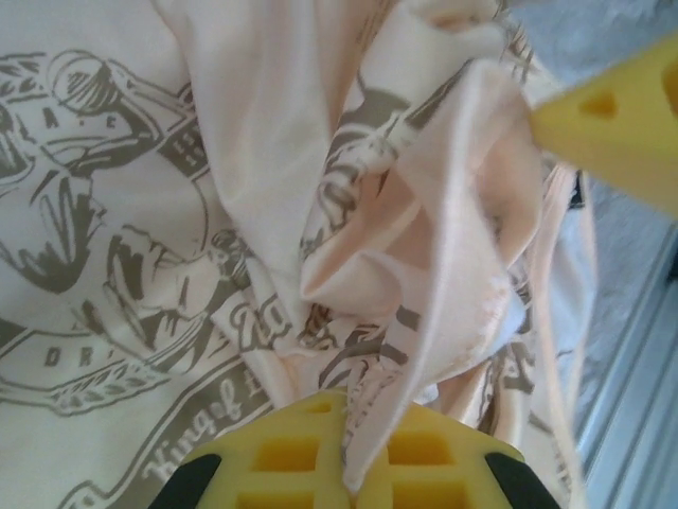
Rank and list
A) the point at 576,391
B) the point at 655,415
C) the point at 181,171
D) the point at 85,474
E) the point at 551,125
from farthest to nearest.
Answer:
the point at 655,415 → the point at 576,391 → the point at 181,171 → the point at 85,474 → the point at 551,125

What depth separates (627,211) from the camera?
0.865 ft

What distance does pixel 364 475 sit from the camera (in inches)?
2.27

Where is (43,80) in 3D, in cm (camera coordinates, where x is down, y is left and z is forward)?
(-5.3, 9.1, 12.4)

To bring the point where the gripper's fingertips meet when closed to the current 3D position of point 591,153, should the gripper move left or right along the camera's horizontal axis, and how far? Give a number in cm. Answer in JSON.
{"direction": "right", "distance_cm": 4.4}

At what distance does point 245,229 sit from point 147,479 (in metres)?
0.078

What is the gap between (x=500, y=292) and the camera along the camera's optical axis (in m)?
0.065

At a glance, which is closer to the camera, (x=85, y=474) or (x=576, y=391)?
(x=85, y=474)

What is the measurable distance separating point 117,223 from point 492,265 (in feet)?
0.369

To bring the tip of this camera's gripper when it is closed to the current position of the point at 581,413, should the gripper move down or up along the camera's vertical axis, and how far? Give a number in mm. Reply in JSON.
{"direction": "down", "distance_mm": 52}

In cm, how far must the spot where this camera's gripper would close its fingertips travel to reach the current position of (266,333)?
4.3

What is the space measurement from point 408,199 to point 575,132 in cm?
3.8

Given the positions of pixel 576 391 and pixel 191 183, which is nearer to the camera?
pixel 191 183

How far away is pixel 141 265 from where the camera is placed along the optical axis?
131 mm

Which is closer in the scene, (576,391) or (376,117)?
(376,117)

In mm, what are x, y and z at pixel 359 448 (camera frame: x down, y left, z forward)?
(30, -2, 64)

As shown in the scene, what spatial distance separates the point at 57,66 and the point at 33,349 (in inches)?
3.36

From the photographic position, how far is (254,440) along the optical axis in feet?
0.223

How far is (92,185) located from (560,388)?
0.220 metres

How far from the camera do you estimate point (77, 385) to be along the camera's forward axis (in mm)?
123

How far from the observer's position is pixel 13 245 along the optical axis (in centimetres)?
11.7

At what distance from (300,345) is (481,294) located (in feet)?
0.232

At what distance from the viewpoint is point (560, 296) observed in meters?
0.220

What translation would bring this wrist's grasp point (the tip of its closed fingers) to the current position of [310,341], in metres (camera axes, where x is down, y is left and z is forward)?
(-0.010, 0.011, 0.028)

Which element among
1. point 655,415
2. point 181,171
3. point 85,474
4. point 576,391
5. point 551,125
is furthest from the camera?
point 655,415

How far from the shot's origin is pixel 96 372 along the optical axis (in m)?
0.124

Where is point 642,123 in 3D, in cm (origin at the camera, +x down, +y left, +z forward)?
(-2.1, -4.7, 6.5)
